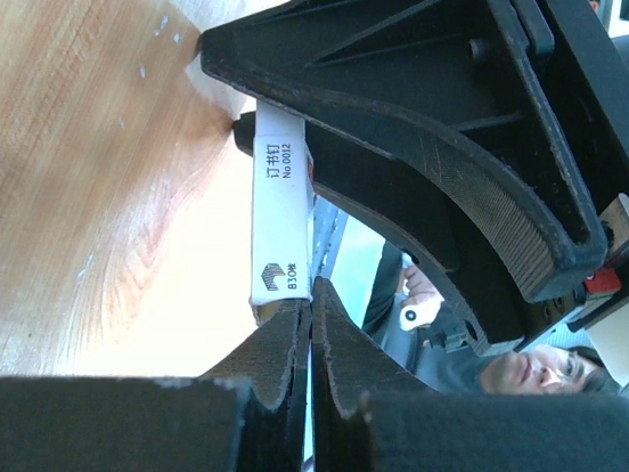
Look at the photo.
1. Need depth of the spot at pixel <450, 88> from the camera.
Options: 4.8 inches | 3.3 inches
4.8 inches
2. Where along the depth axis is the spot at pixel <24, 339>, counting from the camera?
Options: 4.3 inches | 8.8 inches | 17.6 inches
4.3 inches
3. Need to know the nearer one: the spot at pixel <294, 78> or the spot at pixel <547, 366>.
Options: the spot at pixel <547, 366> | the spot at pixel <294, 78>
the spot at pixel <294, 78>
4. Farther one, the spot at pixel <479, 72> or the spot at pixel <204, 107>?
Options: the spot at pixel <479, 72> | the spot at pixel <204, 107>
the spot at pixel <204, 107>
5. How far off is the spot at pixel <18, 140> from whoever took this picture?
Options: 2.6 inches | 1.7 inches | 3.8 inches
3.8 inches
6. Distance from the spot at pixel <18, 140> to the spot at pixel <547, 366>?
Options: 23.0 inches | 11.6 inches | 45.3 inches
45.3 inches
